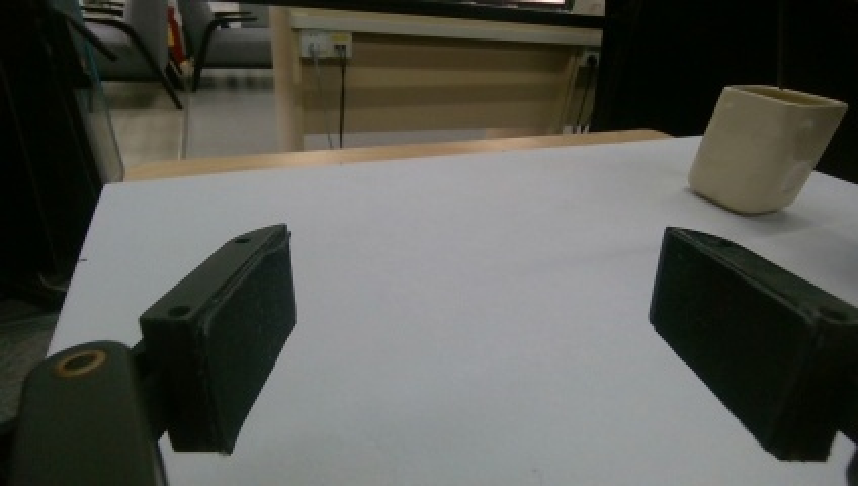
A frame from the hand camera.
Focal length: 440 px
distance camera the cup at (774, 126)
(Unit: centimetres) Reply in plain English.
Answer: The range from the camera to the cup at (774, 126) is 37.9 centimetres.
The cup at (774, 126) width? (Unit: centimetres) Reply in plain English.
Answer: The cup at (774, 126) has a width of 10.0 centimetres.
